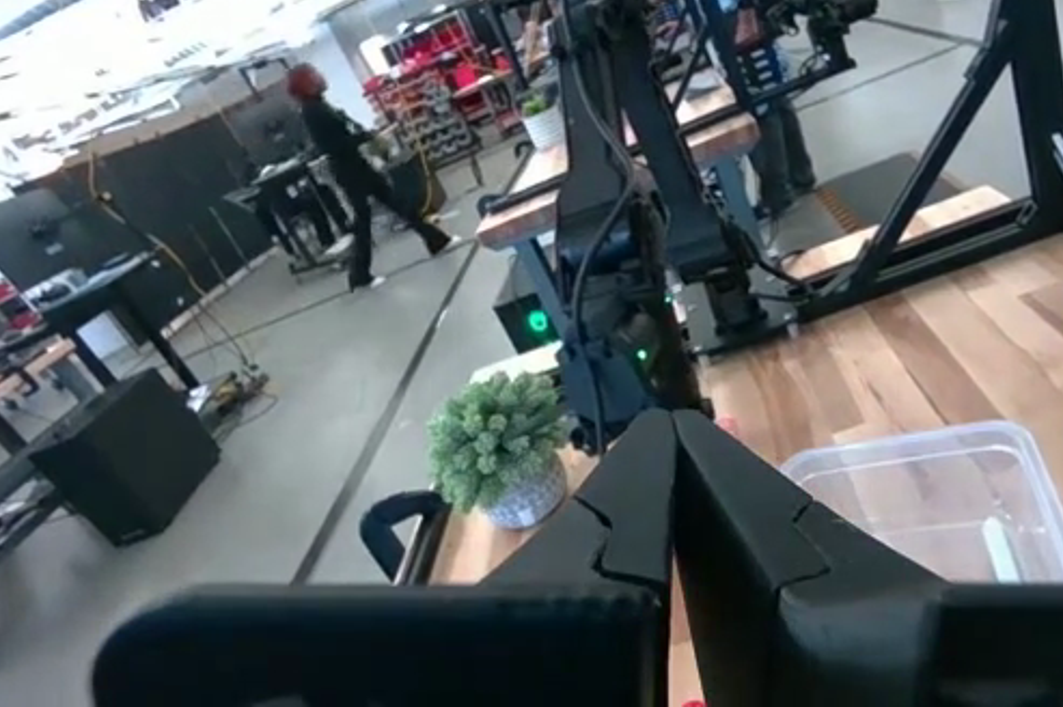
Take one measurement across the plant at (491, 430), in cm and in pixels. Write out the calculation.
True size ≈ 10.2 cm
Opposite edges: (466, 387), (522, 481)
Apparent size = √((522 − 466)² + (481 − 387)²) = 109 px
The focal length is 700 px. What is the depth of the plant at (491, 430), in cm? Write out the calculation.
Depth = focal length × true size ÷ apparent size = 700 × 10.2 ÷ 109 = 65.5 cm
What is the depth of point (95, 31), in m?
4.15
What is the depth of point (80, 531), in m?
2.99
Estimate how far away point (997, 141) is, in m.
2.43
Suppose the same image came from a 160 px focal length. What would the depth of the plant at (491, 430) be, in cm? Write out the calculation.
Depth = focal length × true size ÷ apparent size = 160 × 10.2 ÷ 109 = 15.0 cm
